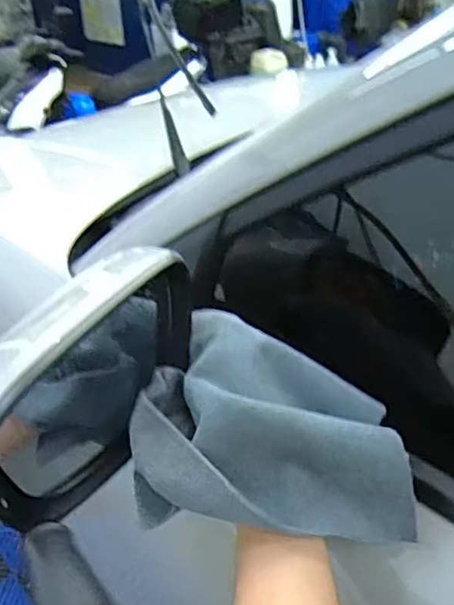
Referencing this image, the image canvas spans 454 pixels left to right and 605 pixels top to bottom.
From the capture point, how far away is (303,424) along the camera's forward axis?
16.67 inches

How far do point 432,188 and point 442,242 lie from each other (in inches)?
6.17

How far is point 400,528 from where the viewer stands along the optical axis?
420 mm

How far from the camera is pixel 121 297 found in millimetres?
444

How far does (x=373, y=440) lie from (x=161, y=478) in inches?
6.01

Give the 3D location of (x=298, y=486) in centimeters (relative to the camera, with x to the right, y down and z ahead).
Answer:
(5.2, 13.2, 42.8)

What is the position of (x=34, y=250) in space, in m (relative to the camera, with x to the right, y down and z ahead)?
(-0.614, -0.165, 1.895)

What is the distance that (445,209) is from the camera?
1.710 metres

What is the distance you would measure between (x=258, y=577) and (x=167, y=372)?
0.177m

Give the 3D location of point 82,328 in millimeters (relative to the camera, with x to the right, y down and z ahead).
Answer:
(-102, 18, 420)

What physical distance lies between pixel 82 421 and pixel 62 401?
0.087 feet

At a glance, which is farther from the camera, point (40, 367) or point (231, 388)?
point (231, 388)

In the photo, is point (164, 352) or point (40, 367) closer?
point (40, 367)

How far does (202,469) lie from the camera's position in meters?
0.416

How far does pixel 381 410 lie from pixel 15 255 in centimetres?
131.9

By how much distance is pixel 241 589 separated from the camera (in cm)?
39.6

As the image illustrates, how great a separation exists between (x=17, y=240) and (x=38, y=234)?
183 millimetres

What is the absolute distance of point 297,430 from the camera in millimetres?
424

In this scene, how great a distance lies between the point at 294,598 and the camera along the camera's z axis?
37.4cm

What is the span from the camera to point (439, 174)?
1.705m

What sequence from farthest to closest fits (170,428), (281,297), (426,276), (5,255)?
1. (426,276)
2. (5,255)
3. (281,297)
4. (170,428)

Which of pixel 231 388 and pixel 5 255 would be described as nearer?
pixel 231 388

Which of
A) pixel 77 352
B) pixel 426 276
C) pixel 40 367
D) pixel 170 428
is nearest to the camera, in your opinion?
pixel 40 367
